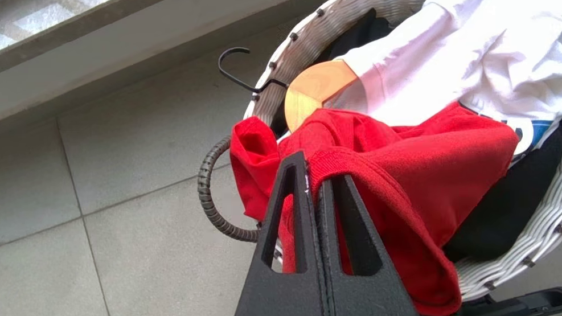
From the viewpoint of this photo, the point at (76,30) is 22 inches away.
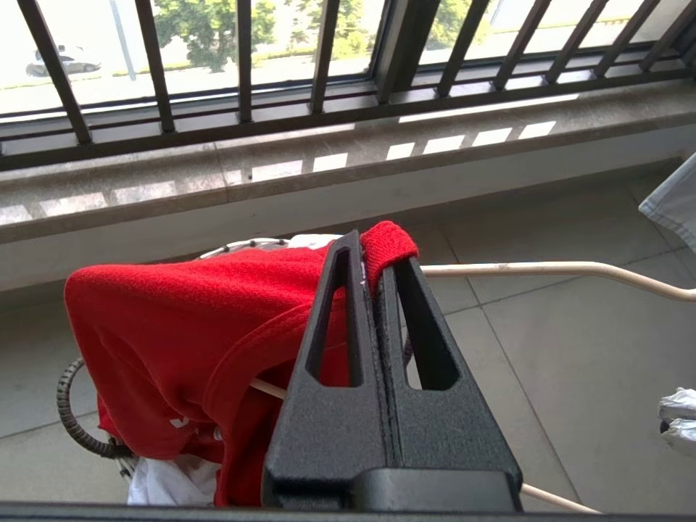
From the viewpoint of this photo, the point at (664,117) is 43 inches away.
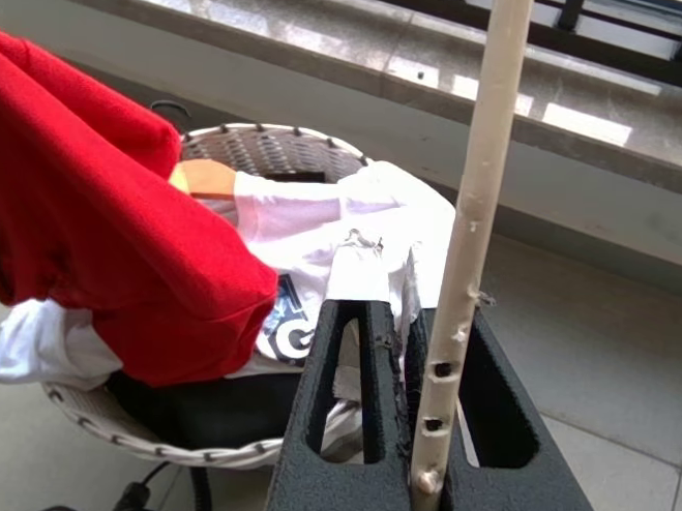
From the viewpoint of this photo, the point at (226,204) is 26 inches away.
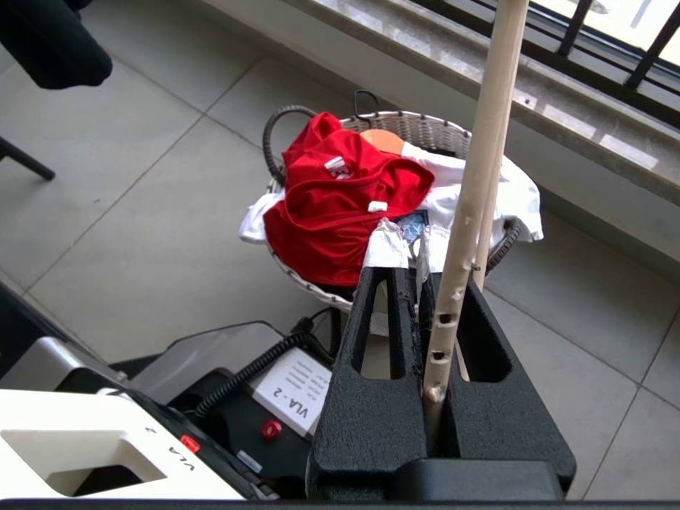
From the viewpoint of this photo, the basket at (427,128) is 30 inches away.
